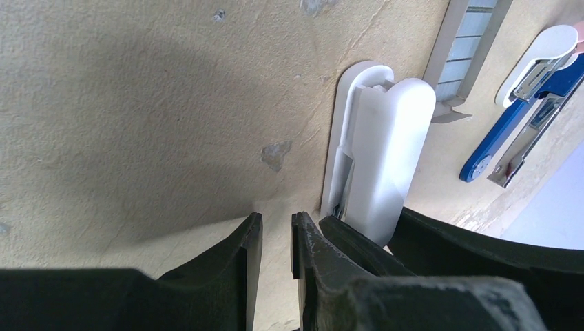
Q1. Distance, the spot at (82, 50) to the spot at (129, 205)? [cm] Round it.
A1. Just about 6 cm.

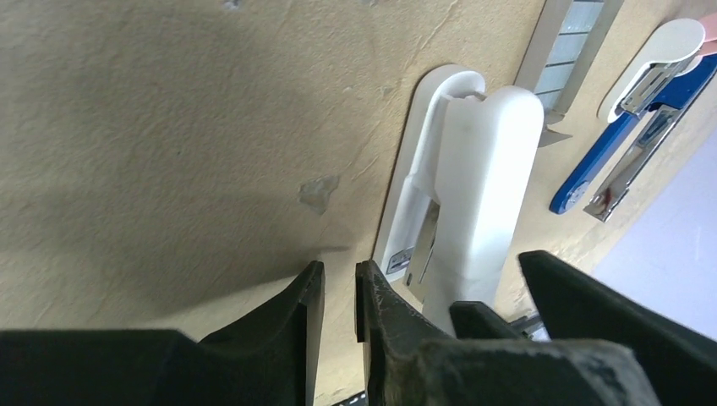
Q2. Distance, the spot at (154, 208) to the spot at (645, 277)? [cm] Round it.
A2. Just about 82 cm.

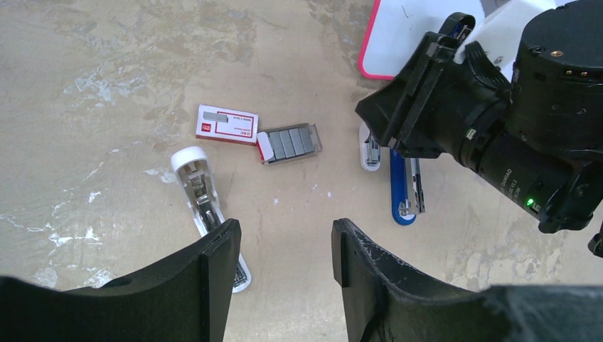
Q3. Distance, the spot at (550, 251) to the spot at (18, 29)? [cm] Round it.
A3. Just about 79 cm.

